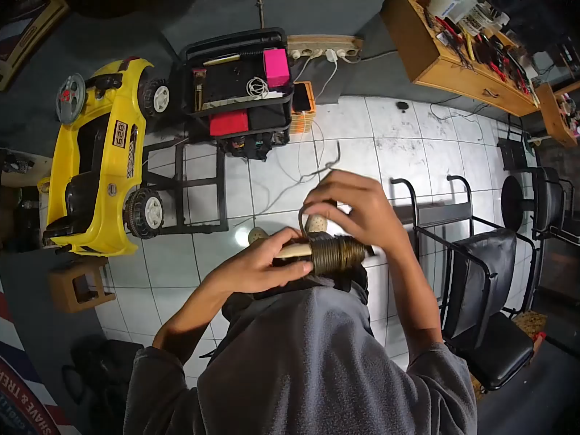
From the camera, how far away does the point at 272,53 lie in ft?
1.972

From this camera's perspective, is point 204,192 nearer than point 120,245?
No

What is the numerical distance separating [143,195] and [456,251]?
1188mm

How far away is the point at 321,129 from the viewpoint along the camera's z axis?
1.262m

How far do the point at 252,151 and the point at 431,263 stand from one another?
1.382 meters

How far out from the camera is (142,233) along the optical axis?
0.544m

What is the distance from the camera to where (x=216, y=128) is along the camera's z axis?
0.870 meters

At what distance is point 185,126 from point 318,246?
1.366 metres

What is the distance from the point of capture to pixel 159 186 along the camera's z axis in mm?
1251

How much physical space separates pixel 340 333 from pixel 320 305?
0.057 meters

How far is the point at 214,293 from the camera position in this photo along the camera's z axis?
0.259 m

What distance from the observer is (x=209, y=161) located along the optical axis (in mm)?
1248

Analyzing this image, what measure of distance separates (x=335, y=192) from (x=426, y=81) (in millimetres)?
633

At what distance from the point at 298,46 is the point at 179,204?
1.091 meters

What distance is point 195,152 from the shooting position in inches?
49.28

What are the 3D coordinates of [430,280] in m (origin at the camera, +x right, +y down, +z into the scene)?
(1.002, 0.438, 1.300)

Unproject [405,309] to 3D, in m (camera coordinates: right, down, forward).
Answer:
(0.188, 0.146, 0.302)

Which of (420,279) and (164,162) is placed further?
(164,162)

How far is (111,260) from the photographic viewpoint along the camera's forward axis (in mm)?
1260

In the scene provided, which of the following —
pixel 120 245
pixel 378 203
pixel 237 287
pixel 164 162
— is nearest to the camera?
pixel 378 203

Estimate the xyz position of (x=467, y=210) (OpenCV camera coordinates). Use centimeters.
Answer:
(113.6, -5.5, 108.7)

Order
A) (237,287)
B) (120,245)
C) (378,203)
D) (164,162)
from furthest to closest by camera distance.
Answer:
(164,162) > (120,245) > (237,287) > (378,203)

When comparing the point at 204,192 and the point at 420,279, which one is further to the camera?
the point at 204,192
